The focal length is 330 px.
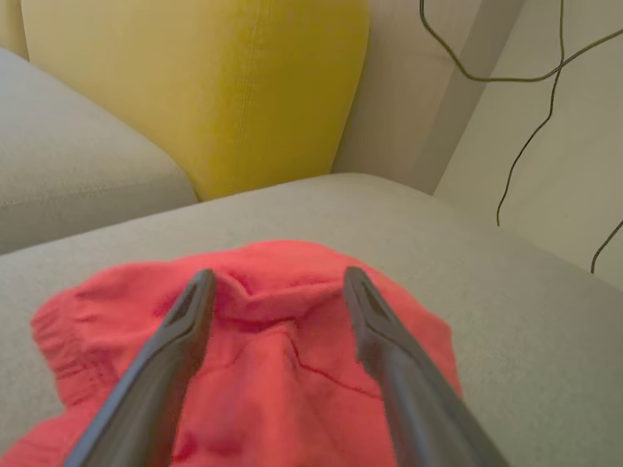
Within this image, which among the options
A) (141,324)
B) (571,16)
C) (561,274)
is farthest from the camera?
(571,16)

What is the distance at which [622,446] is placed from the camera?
0.693ft

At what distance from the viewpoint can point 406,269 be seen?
307 mm

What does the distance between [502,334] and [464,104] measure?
60.0 cm

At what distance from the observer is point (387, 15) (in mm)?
611

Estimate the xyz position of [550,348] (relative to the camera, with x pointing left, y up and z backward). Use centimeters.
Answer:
(-19.3, -9.3, -27.3)

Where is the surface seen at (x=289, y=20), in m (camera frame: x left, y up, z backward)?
(0.031, 0.298, -0.465)

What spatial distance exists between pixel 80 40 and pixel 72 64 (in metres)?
0.089

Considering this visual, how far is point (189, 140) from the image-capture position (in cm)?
54.2

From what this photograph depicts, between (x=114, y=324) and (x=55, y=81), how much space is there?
2.956ft

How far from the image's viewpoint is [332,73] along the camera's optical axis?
576 mm

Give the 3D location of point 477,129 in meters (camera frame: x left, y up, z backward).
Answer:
(-0.387, 0.243, -0.812)

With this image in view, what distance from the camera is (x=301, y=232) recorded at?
0.318 m

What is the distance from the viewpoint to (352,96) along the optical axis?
0.664 meters

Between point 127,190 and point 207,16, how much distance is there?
0.274 m

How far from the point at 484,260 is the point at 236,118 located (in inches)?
15.21

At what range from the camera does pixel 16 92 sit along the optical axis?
0.560 meters

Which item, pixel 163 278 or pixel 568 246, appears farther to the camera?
pixel 568 246

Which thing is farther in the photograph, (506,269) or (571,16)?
(571,16)

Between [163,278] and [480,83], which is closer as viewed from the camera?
[163,278]

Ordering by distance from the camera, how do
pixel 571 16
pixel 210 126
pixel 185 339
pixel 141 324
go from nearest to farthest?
pixel 185 339 → pixel 141 324 → pixel 210 126 → pixel 571 16

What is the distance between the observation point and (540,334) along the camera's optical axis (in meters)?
0.285

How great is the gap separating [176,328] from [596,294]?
0.486 metres
